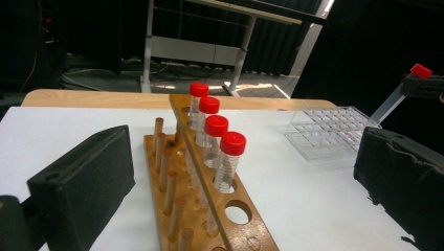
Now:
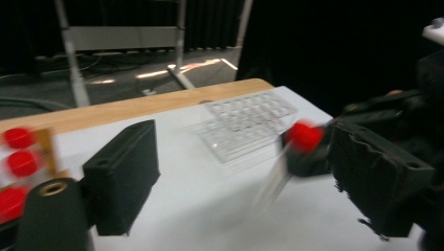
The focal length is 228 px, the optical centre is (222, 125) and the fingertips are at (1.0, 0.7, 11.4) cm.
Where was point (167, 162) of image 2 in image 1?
[258, 149]
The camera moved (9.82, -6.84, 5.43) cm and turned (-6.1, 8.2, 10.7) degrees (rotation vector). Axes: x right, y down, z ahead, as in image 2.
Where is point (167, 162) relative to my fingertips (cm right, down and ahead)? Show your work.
Match in image 1: (258, 149)
Lens distortion: small
Without the rotation = (258, 149) rotated by (6.1, -8.2, -10.7) degrees = (227, 121)
Parallax in x = 227 - 167 = 60 px
Pixels from centre = 227 - 222 = 5 px
Depth = (focal length * move right - pixels from centre * move ahead) / parallax = (228 * 9.82 - 5 * 5.43) / 60 = (2238.96 - 27.15) / 60 = 2211.81 / 60 = 36.9 cm
Right of the camera = (x - centre x) * depth / focal length = (167 - 222) * 36.9 / 228 = -8.9 cm
Down from the camera = (y - centre y) * depth / focal length = (162 - 125) * 36.9 / 228 = 6.0 cm
Offset = (right, down, depth) - fingertips = (-8.9, 6.0, 36.9) - (1.0, 0.7, 11.4) = (-9.9, 5.3, 25.5) cm
If I closed now, would that point be between the fingertips? no
